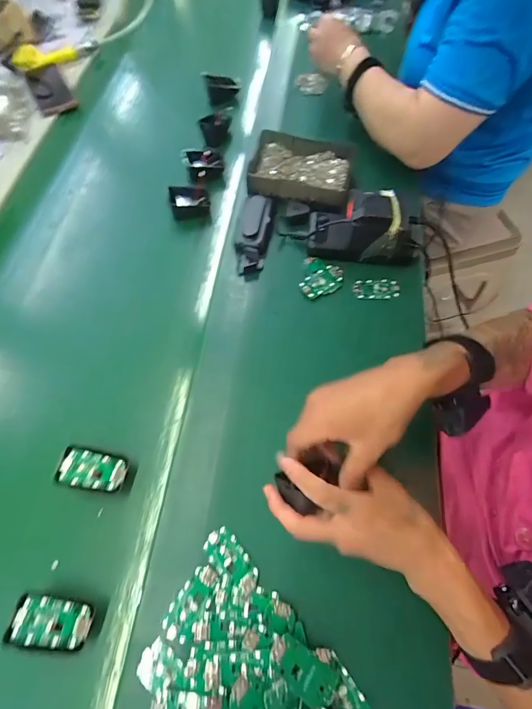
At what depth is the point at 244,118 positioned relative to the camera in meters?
0.792

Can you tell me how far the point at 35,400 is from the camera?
1.977 ft

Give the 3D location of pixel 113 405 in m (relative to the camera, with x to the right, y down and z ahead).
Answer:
(-0.285, 0.095, 0.659)

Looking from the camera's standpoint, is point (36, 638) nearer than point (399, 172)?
Yes

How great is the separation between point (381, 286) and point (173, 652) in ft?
1.593

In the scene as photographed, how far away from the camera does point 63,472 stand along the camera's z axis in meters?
0.376

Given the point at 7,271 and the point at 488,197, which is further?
the point at 488,197

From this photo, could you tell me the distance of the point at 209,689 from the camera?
1.007ft

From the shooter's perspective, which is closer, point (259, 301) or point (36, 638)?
point (36, 638)

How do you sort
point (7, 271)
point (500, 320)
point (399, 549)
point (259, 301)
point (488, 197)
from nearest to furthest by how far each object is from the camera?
point (399, 549), point (500, 320), point (259, 301), point (7, 271), point (488, 197)

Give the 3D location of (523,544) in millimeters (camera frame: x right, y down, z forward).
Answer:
(282, 208, 387)

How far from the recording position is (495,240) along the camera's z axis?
0.860 meters

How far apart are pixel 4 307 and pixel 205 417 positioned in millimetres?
402

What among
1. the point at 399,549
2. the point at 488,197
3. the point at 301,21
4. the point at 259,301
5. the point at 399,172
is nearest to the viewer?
the point at 399,549

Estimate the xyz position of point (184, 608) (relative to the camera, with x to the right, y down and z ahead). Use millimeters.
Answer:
(-79, 244, 340)

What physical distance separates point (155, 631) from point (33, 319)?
494mm

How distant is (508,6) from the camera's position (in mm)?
447

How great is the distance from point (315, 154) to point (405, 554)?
1.929 feet

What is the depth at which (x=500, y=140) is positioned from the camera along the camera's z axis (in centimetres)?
60.8

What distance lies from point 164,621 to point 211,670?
59mm

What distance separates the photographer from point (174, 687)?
31.4 centimetres

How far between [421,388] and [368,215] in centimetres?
26.1

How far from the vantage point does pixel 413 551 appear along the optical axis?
302mm
